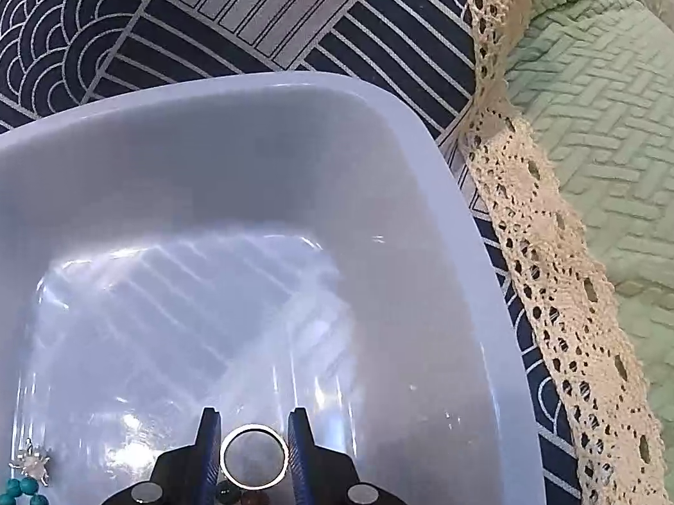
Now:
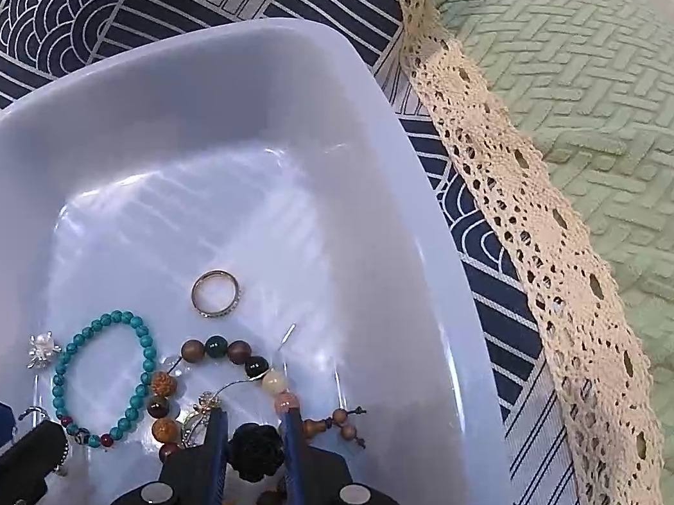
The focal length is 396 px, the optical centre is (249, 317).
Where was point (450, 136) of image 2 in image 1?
[513, 248]
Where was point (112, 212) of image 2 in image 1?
[102, 291]
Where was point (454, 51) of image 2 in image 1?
[522, 136]
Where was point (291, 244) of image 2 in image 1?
[319, 367]
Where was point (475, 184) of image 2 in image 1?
[535, 312]
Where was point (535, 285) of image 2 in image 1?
[587, 450]
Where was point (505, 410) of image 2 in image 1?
out of view
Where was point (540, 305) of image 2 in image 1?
[589, 472]
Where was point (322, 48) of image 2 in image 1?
[385, 121]
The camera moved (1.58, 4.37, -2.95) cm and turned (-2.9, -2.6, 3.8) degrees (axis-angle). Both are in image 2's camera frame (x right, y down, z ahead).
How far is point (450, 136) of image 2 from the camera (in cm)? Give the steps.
Same point in image 1: (513, 248)
Lens distortion: too large to triangulate
Depth by eye ≈ 15.7 cm
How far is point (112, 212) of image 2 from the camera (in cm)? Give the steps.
Same point in image 1: (102, 291)
Lens distortion: too large to triangulate
Depth by eye ≈ 21.0 cm
